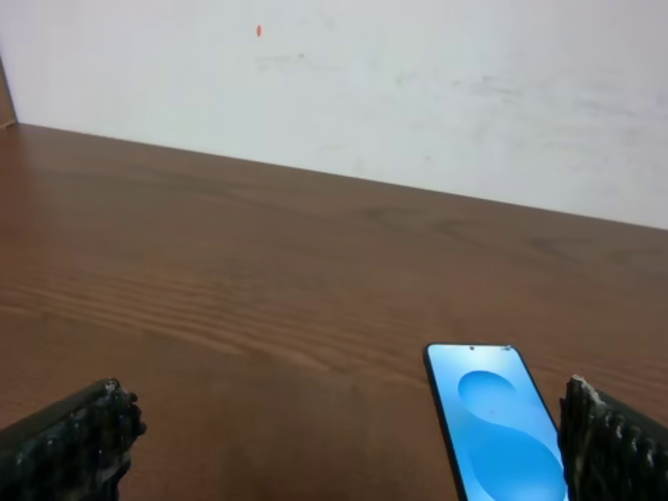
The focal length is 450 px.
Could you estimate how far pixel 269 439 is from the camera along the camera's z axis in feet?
0.890

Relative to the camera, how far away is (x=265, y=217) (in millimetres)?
497

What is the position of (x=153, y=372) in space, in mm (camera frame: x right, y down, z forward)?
(-120, 81, 306)

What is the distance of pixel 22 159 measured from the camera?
0.566 metres

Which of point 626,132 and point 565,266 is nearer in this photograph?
point 565,266

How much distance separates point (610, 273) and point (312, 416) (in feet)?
1.199

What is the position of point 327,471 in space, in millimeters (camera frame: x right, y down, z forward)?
(-3, 126, 257)

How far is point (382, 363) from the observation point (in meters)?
0.331

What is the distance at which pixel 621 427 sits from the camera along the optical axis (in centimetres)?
7.8

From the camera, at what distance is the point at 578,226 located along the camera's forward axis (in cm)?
55.5

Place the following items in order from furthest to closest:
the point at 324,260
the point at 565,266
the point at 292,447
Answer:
the point at 565,266 > the point at 324,260 > the point at 292,447

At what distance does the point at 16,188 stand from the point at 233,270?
285mm

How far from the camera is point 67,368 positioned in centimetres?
30.3

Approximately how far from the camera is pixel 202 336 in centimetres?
33.9

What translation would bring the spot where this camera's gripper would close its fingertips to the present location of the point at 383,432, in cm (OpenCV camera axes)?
(2.8, 8.0, 18.6)

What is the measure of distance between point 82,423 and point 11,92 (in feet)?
2.412

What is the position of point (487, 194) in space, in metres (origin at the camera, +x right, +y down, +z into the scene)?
(0.204, -0.075, 0.590)

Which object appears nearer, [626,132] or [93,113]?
[626,132]

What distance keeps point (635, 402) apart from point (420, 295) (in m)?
0.179

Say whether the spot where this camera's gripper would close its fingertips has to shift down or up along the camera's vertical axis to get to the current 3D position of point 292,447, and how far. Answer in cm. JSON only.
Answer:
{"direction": "down", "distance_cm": 8.2}

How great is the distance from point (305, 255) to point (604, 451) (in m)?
0.370

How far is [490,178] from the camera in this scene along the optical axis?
0.580 metres

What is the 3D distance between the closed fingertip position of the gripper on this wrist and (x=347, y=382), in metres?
0.225

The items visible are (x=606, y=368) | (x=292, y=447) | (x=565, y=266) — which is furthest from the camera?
(x=565, y=266)

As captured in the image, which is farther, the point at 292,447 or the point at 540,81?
the point at 540,81

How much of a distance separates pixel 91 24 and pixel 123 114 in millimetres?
113

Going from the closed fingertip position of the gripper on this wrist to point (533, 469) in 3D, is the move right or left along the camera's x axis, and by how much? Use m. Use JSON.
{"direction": "right", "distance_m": 0.116}
